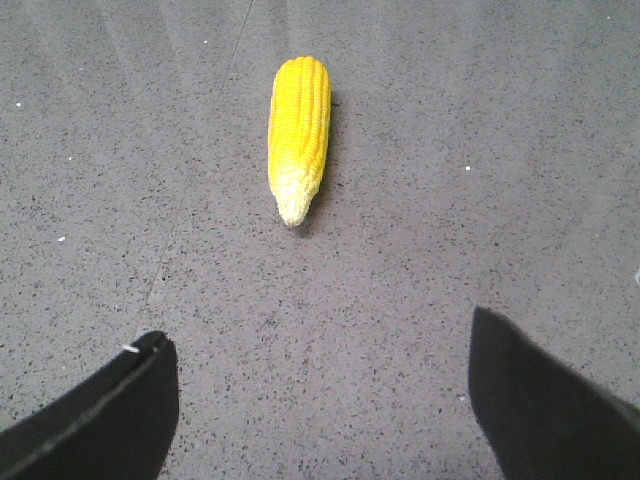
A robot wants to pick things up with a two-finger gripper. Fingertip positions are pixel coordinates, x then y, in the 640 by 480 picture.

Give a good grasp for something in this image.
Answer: [[256, 148], [340, 148]]

